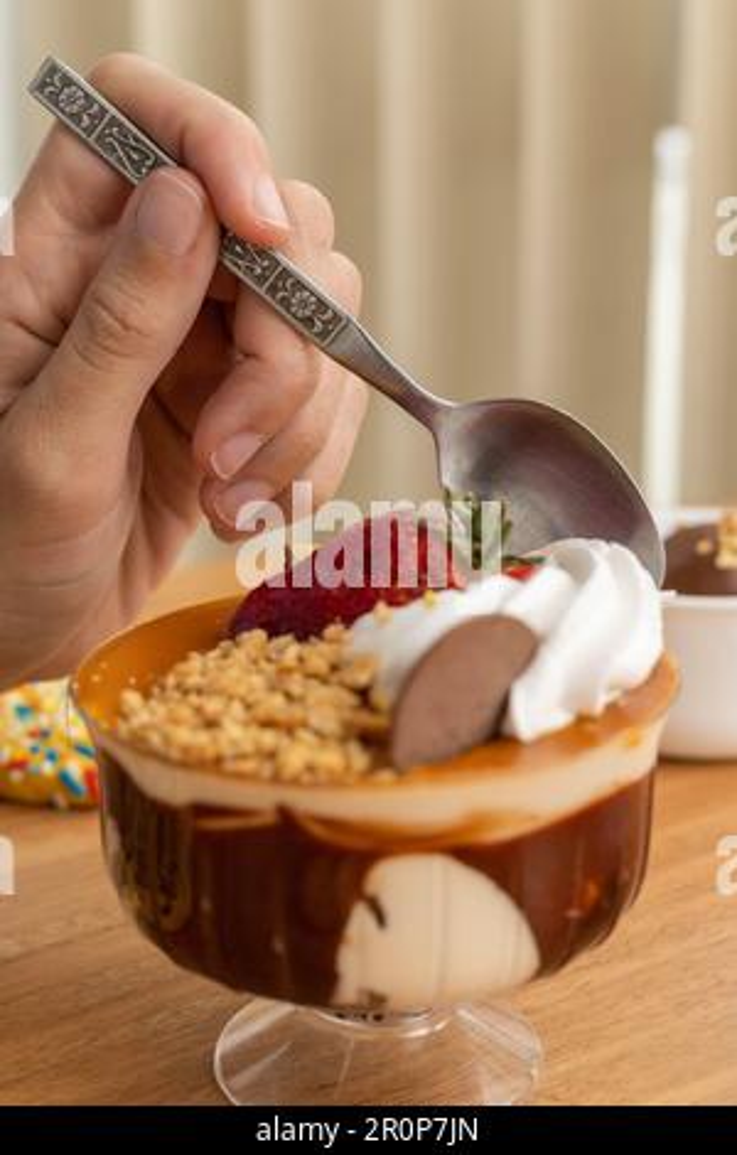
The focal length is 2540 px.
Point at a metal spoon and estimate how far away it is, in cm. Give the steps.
Location: (467, 431)
Opposite edges: (30, 87), (659, 568)
Span in the image = √((659 − 30)² + (568 − 87)²) = 792 px
True span ≈ 15.6 cm
Distance = focal length × true span ÷ span in the image = 2540 × 15.6 ÷ 792 = 50.0 cm
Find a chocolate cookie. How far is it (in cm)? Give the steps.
Location: (460, 691)
Opposite edges: (394, 765), (517, 620)
Span in the image = √((517 − 394)² + (765 − 620)²) = 190 px
True span ≈ 2.9 cm
Distance = focal length × true span ÷ span in the image = 2540 × 2.9 ÷ 190 = 38.8 cm
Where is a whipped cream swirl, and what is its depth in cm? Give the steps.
Location: (566, 622)
Opposite edges: (354, 647), (659, 622)
Span in the image = √((659 − 354)² + (647 − 622)²) = 306 px
True span ≈ 4.9 cm
Distance = focal length × true span ÷ span in the image = 2540 × 4.9 ÷ 306 = 40.7 cm
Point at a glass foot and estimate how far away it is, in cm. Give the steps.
Location: (377, 1057)
Opposite edges: (214, 1057), (541, 1057)
Span in the image = 541 − 214 = 327 px
True span ≈ 5.5 cm
Distance = focal length × true span ÷ span in the image = 2540 × 5.5 ÷ 327 = 42.7 cm
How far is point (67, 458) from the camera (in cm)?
49.7
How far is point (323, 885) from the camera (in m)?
0.38
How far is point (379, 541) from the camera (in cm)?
44.5
